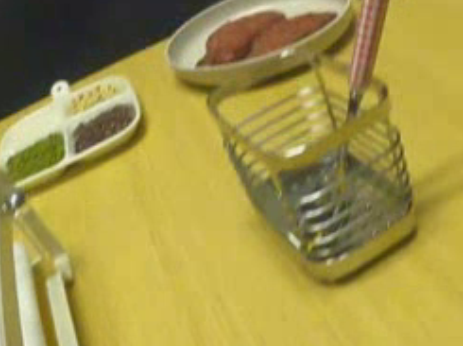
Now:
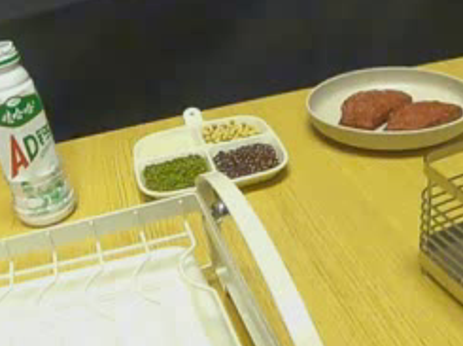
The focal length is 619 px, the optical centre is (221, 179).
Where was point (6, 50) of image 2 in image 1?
out of view
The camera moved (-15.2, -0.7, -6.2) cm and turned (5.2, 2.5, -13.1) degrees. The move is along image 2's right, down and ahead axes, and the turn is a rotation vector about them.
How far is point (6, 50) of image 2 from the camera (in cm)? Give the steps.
In image 1: out of view, so can't triangulate
Depth by eye ~ 52.6 cm
